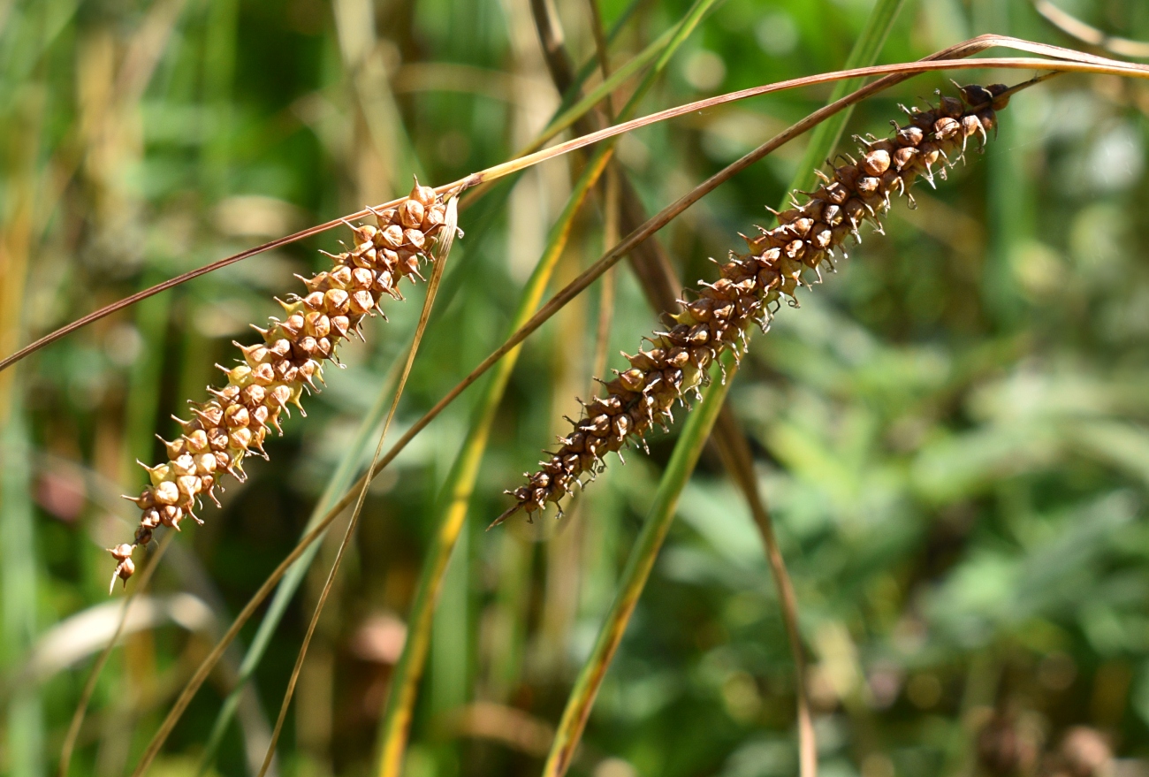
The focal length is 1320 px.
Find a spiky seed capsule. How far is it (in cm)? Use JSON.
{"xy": [757, 287], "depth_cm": 10.5}
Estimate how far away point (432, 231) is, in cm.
10.6
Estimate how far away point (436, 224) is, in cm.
10.6
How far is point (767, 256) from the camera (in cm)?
10.5
